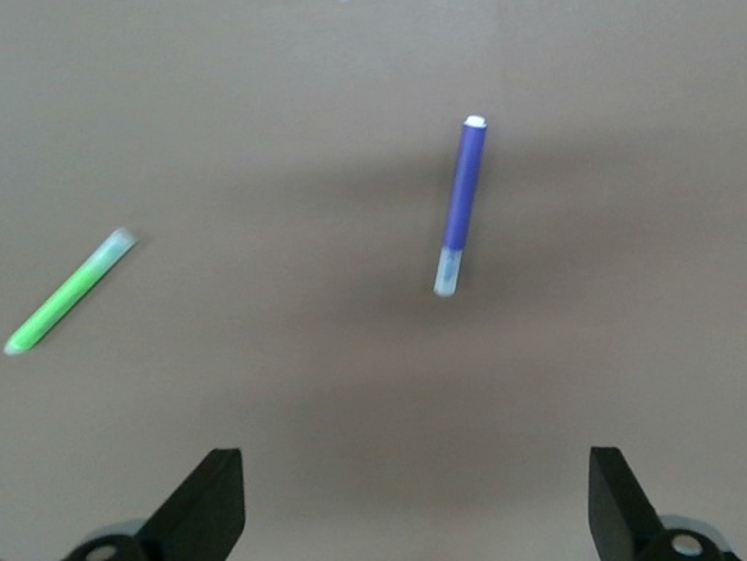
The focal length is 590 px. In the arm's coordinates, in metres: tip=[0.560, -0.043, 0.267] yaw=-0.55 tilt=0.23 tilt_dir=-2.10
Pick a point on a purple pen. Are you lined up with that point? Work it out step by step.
Purple pen: at (461, 206)
Going straight down, the gripper lands at: (437, 204)
Gap right in the image ≈ 0.017 m
Gap up in the image ≈ 0.000 m
Image right, in the arm's axes = (cos(yaw), sin(yaw)) = (cos(-0.55), sin(-0.55)) = (0.853, -0.523)
Image up, in the arm's axes = (-sin(yaw), cos(yaw)) = (0.523, 0.853)
Move = gap right × image right + gap up × image up = 0.017 × (0.853, -0.523) + 0.000 × (0.523, 0.853) = (0.015, -0.009) m
Target = tip + move = (0.560, -0.043) + (0.015, -0.009) = (0.575, -0.052) m
Distance to move = √(0.015² + (-0.009)²) = 0.017 m
Lined up (within 0.02 m)? 0.017 < 0.02, so yes
